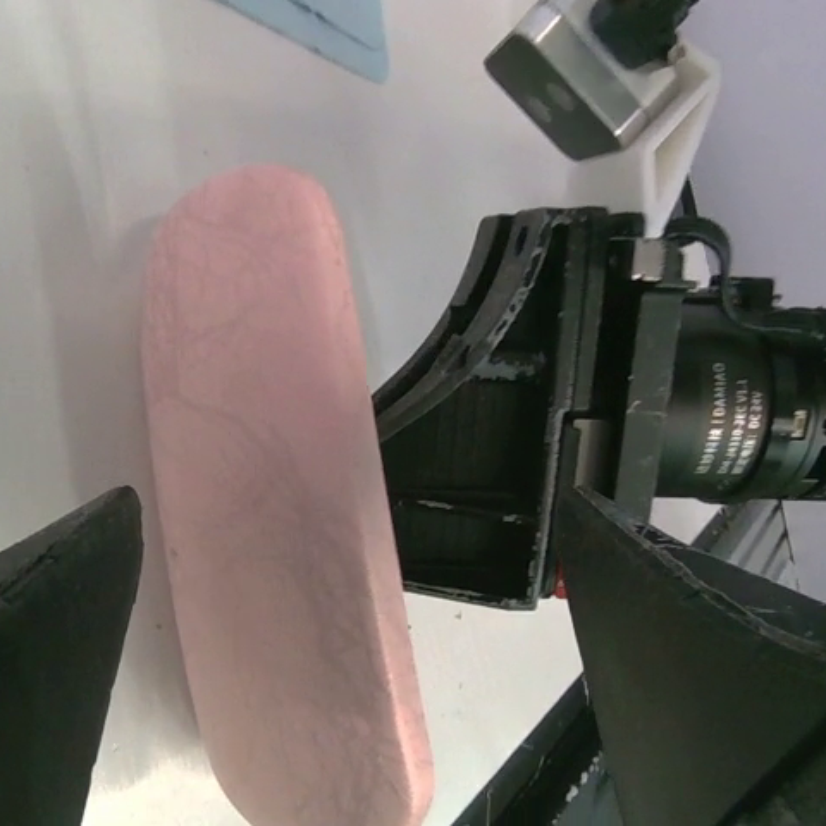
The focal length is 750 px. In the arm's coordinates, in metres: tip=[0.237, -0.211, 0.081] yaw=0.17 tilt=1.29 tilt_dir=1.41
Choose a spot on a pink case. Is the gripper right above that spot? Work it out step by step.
Pink case: pixel (264, 437)
Spot straight below the gripper: (133, 533)
Gap right in the image ≈ -0.007 m (as if seen from straight overhead; perspective puts the point's pixel right of the landing spot)
Gap up in the image ≈ 0.015 m
Image right, in the arm's axes = (cos(yaw), sin(yaw)) = (cos(0.17), sin(0.17)) = (0.986, 0.169)
Image up, in the arm's axes = (-sin(yaw), cos(yaw)) = (-0.169, 0.986)
Move = gap right * image right + gap up * image up = -0.007 * (0.986, 0.169) + 0.015 * (-0.169, 0.986) = (-0.009, 0.014) m
Goal = tip + move = (0.237, -0.211) + (-0.009, 0.014) = (0.228, -0.197) m
Distance to move = sqrt((-0.009)^2 + 0.014^2) = 0.017 m
Lined up (within 0.02 m)? 0.017 < 0.02, so yes
